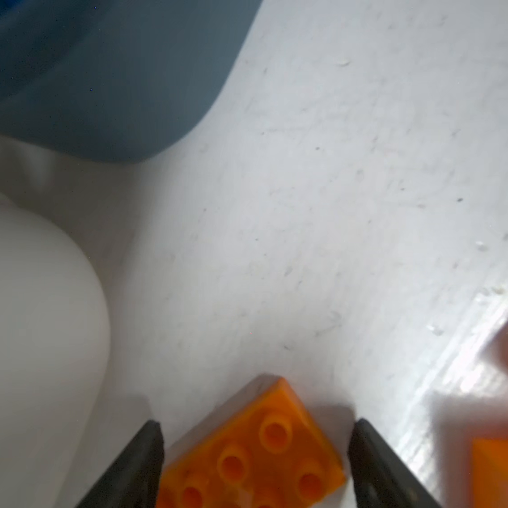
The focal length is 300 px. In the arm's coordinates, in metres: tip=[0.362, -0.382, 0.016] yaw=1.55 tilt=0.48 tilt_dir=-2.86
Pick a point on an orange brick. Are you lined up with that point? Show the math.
Orange brick: at (244, 464)
Where the gripper would land: (251, 436)
Offset right in the image ≈ -0.001 m
Offset up in the image ≈ -0.006 m
Image right, in the arm's axes = (cos(yaw), sin(yaw)) = (cos(1.55), sin(1.55)) = (0.021, 1.000)
Image up, in the arm's axes = (-sin(yaw), cos(yaw)) = (-1.000, 0.021)
Move = offset right × image right + offset up × image up = -0.001 × (0.021, 1.000) + (-0.006) × (-1.000, 0.021) = (0.006, -0.001) m
New position = tip + move = (0.362, -0.382) + (0.006, -0.001) = (0.368, -0.383) m
Length of the move = √(0.006² + (-0.001)²) = 0.006 m
Lined up (within 0.02 m)? 0.006 < 0.02, so yes
